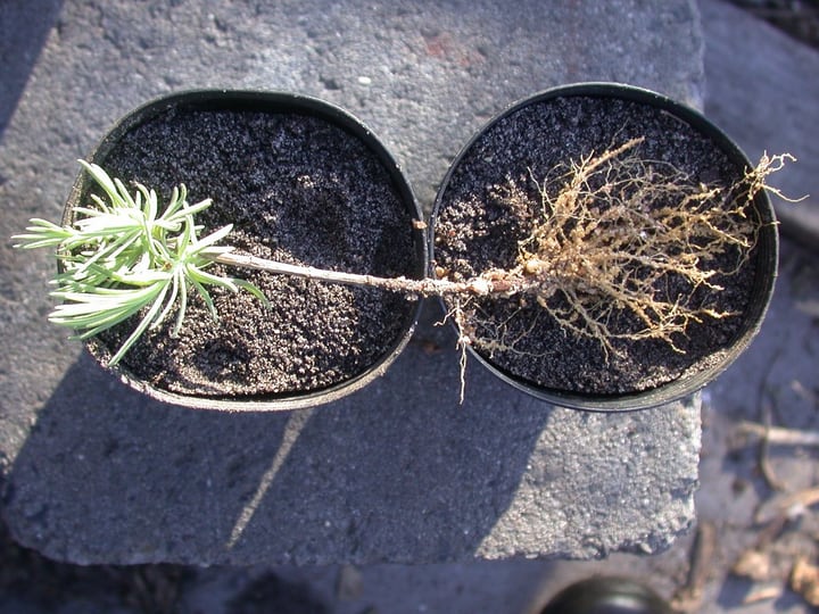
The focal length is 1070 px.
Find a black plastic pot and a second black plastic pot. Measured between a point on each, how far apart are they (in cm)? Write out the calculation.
Black plastic pot: at (245, 175), depth ≈ 32.5 cm
Second black plastic pot: at (573, 141), depth ≈ 32.8 cm
Offset in the image plane ≈ 10.1 cm
Depth offset = 32.8 − 32.5 = 0.3 cm
Total distance = √(offset in the image plane² + depth offset²) = √(10.1² + 0.3²) = 10.1 cm
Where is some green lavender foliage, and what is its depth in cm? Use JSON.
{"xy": [131, 260], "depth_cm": 29.9}
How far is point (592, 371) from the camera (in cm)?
33.2
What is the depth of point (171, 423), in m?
0.38
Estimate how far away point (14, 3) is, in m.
0.37
